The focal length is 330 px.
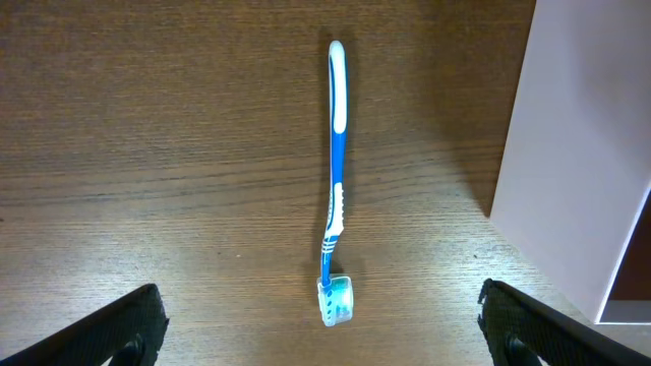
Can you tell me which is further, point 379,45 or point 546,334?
point 379,45

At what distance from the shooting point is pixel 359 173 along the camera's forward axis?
213 millimetres

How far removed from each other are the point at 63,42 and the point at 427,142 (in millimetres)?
215

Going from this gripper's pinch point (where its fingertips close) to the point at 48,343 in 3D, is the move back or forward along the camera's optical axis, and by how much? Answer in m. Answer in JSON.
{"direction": "back", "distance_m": 0.033}

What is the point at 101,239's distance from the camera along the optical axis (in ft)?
0.740

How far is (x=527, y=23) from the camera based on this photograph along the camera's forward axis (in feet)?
0.597

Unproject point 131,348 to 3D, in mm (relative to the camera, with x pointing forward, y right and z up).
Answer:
(80, -48, -40)

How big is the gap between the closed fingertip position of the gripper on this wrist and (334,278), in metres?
0.144

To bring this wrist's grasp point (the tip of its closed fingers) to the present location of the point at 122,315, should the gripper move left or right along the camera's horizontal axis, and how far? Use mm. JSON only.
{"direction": "left", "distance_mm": 46}

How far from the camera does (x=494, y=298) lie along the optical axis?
0.292ft

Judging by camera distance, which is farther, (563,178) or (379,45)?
(379,45)

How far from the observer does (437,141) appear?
0.677ft

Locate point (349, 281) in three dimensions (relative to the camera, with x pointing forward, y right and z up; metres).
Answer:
(0.235, 0.016, -0.069)

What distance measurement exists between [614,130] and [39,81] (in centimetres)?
28.5

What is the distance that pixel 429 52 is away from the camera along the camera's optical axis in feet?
0.611

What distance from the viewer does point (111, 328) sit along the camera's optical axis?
72 mm

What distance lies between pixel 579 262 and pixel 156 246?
0.808ft

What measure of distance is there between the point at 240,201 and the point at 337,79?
0.329ft

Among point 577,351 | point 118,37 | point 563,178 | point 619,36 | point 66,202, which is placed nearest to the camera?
point 577,351

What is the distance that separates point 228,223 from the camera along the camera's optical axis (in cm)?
22.4

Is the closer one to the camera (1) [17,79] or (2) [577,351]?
(2) [577,351]

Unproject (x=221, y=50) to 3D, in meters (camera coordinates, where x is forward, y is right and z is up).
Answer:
(0.183, -0.059, 0.074)

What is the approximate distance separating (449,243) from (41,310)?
308 mm

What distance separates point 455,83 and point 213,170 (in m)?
0.157

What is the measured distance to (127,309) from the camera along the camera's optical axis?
0.078 metres

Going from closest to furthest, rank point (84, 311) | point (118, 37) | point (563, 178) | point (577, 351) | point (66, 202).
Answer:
1. point (577, 351)
2. point (563, 178)
3. point (118, 37)
4. point (66, 202)
5. point (84, 311)

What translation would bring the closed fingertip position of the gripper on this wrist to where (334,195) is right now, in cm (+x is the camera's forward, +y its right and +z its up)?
(11.1, 0.6, 2.6)
